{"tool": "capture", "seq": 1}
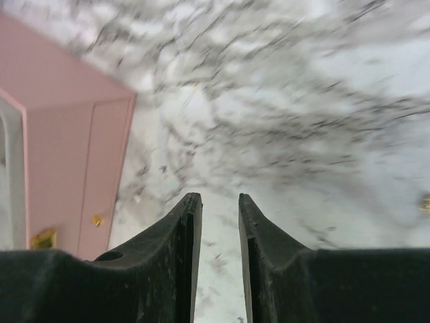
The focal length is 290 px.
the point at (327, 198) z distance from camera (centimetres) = 16.3
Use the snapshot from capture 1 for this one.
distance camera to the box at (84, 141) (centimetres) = 19.7
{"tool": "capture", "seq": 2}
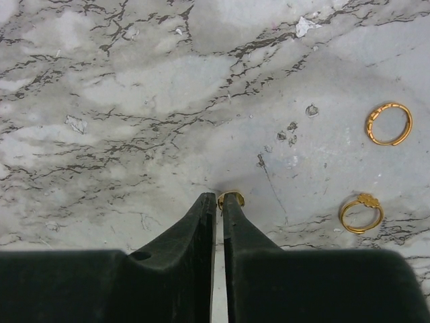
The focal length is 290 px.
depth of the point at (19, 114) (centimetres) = 15.9
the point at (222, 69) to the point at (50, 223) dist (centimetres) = 13.9
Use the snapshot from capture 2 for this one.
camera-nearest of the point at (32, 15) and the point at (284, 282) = point at (284, 282)
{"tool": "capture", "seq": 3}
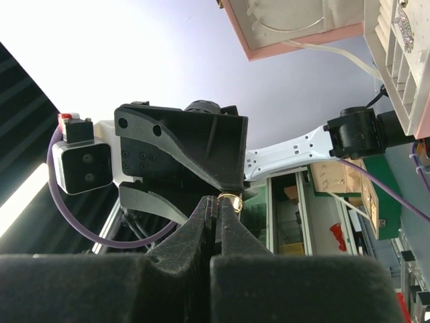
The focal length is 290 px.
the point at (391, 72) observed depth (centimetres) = 33.1
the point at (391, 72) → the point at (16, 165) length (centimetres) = 244.4
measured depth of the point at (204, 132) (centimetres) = 22.2
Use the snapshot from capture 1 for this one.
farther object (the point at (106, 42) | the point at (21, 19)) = point at (21, 19)
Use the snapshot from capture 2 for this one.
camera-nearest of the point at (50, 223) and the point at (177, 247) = point at (177, 247)
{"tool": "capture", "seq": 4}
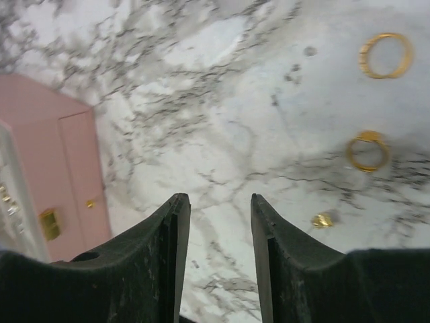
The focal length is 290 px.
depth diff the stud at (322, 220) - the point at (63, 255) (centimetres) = -15.9
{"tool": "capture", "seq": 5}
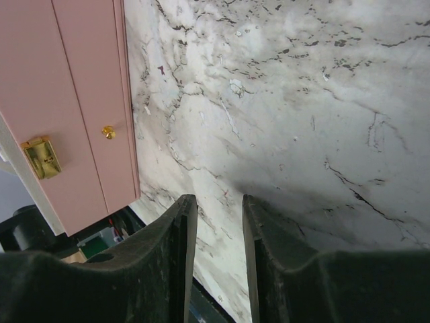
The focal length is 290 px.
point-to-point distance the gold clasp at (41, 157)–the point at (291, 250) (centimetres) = 18.4
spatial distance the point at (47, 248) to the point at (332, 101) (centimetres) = 45.6
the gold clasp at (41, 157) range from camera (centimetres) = 19.8
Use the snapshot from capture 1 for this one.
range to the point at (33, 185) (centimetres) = 18.0
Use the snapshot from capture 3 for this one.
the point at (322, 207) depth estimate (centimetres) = 275.3
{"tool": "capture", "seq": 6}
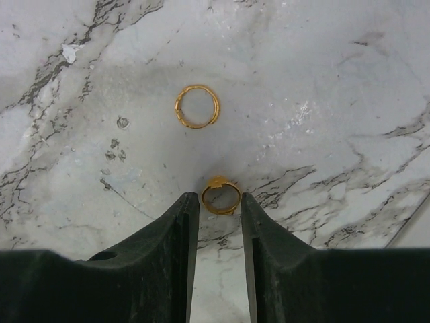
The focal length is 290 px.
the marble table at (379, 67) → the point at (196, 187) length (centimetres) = 11.0
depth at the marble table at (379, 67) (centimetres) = 13.7
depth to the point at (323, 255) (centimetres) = 3.2
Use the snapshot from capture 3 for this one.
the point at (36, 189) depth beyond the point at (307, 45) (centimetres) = 169.8
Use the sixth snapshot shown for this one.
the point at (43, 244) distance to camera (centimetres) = 16.9
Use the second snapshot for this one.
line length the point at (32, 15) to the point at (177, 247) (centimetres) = 13.4
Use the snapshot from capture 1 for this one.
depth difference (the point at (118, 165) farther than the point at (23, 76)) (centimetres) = 6.2
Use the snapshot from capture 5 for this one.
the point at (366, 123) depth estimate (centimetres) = 8.2
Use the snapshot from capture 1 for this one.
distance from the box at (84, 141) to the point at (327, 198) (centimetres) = 15.8
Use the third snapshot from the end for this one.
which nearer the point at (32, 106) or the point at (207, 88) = point at (207, 88)
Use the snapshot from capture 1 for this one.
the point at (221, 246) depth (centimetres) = 21.8
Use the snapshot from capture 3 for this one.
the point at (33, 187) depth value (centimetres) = 208.6
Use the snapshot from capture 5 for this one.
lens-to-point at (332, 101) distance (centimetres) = 8.8
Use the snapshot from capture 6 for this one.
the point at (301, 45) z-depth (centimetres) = 13.3
